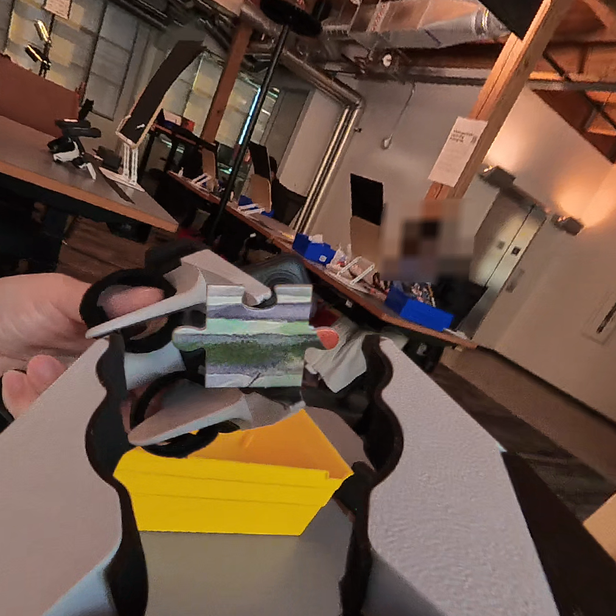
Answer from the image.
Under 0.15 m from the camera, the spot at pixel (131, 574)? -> yes
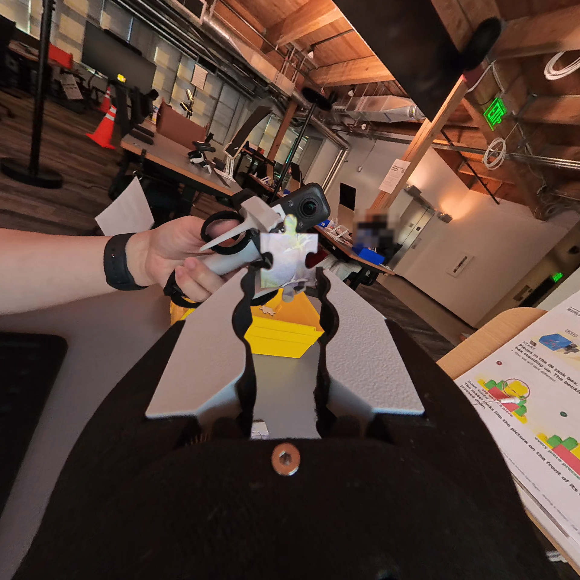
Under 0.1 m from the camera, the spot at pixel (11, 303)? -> no
